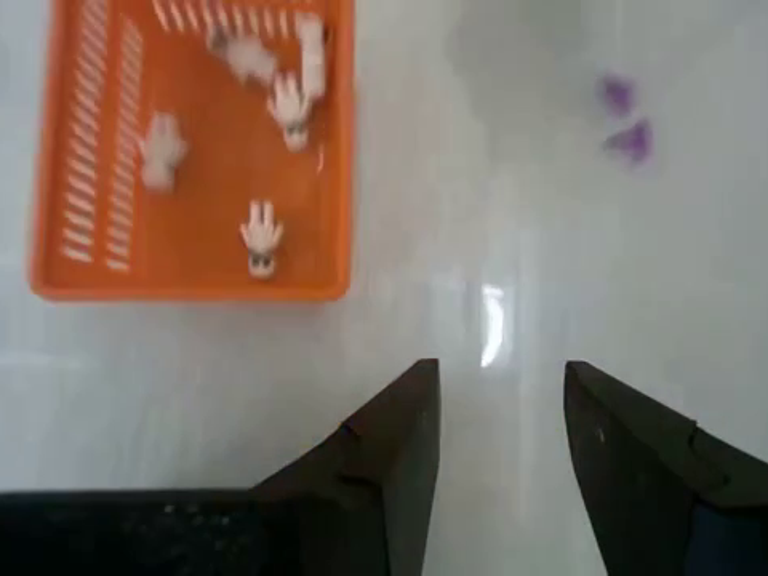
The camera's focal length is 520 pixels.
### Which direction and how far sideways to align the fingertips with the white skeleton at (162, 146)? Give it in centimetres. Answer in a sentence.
The lateral move that lines the hand up with the white skeleton at (162, 146) is 14.8 cm left.

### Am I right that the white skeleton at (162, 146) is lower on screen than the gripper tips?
No.

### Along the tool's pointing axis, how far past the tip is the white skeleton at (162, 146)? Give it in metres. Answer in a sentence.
The axial distance from the jaws to the white skeleton at (162, 146) is 0.152 m.

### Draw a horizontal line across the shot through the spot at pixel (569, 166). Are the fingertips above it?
No.

